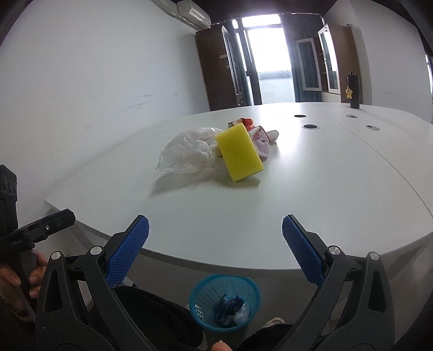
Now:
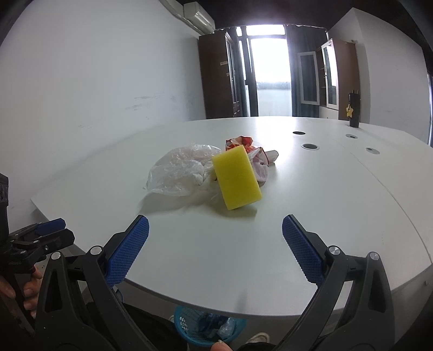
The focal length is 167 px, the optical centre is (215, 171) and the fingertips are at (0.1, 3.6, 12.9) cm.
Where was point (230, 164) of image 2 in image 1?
[232, 140]
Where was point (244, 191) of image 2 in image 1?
[246, 163]
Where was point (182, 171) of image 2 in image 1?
[190, 150]
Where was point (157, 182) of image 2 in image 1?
[167, 162]
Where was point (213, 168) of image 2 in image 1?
[218, 145]
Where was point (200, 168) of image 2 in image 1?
[206, 146]
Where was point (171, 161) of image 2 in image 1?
[179, 143]
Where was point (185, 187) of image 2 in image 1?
[193, 164]
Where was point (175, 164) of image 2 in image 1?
[182, 145]
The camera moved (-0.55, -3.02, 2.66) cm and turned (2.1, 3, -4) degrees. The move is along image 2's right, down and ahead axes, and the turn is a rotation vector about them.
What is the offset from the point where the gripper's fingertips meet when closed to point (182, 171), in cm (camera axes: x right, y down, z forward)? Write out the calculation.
Same point in image 1: (190, 150)
Lens distortion: small
Corrected for the turn = (190, 150) rotated by (-2.1, -3, 4) degrees = (182, 154)
Parallax in y = 154 - 171 = -17 px
Pixels from centre = 154 - 171 = -17 px
Depth = (focal length × move down - pixels from centre × move ahead) / parallax = (167 × (-3.02) - (-17) × 2.66) / (-17) = (-504.34 - (-45.22)) / (-17) = -459.12 / (-17) = 27.0 cm
Right of the camera = (x - centre x) × depth / focal length = (182 - 215) × 27.0 / 167 = -5.3 cm
Down from the camera = (y - centre y) × depth / focal length = (171 - 171) × 27.0 / 167 = 0.0 cm
From the fingertips = (right, down, depth) - fingertips = (-5.3, 0.0, 27.0) - (0.1, 3.6, 12.9) = (-5.4, -3.6, 14.1) cm
If I closed now, would that point be between the fingertips? no
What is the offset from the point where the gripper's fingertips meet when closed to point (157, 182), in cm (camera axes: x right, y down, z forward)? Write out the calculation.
Same point in image 1: (167, 162)
Lens distortion: small
Corrected for the turn = (167, 162) rotated by (-2.1, -3, 4) degrees = (158, 164)
Parallax in y = 164 - 182 = -18 px
Pixels from centre = 164 - 171 = -7 px
Depth = (focal length × move down - pixels from centre × move ahead) / parallax = (167 × (-3.02) - (-7) × 2.66) / (-18) = (-504.34 - (-18.62)) / (-18) = -485.72 / (-18) = 27.0 cm
Right of the camera ≈ -9.8 cm
Down from the camera ≈ 1.9 cm
From the fingertips = (right, down, depth) - fingertips = (-9.8, 1.9, 27.0) - (0.1, 3.6, 12.9) = (-9.9, -1.7, 14.1) cm
If I closed now, would that point be between the fingertips? no
